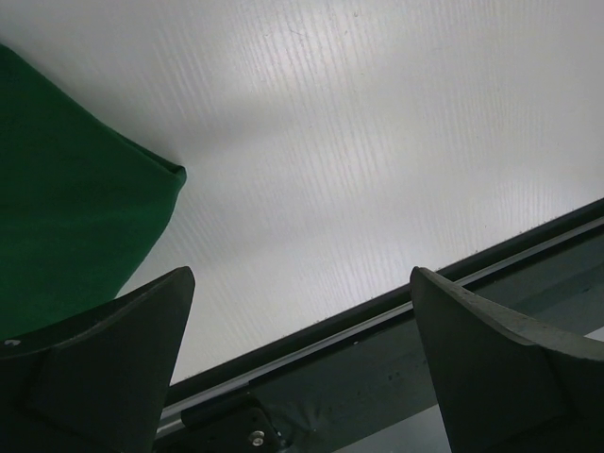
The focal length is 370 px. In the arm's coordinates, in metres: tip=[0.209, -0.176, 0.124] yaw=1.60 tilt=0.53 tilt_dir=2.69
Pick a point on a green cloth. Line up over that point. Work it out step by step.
Green cloth: pixel (89, 198)
Going straight down, the gripper lands at: (252, 196)
Offset right in the image ≈ -0.092 m
Offset up in the image ≈ 0.016 m
Image right, in the arm's axes = (cos(yaw), sin(yaw)) = (cos(1.60), sin(1.60)) = (-0.029, 1.000)
Image up, in the arm's axes = (-sin(yaw), cos(yaw)) = (-1.000, -0.029)
Move = offset right × image right + offset up × image up = -0.092 × (-0.029, 1.000) + 0.016 × (-1.000, -0.029) = (-0.013, -0.092) m
New position = tip + move = (0.209, -0.176) + (-0.013, -0.092) = (0.196, -0.268) m
Distance to move = √((-0.013)² + (-0.092)²) = 0.093 m
Lined up before the move (within 0.02 m)? 0.093 ≥ 0.02, so no
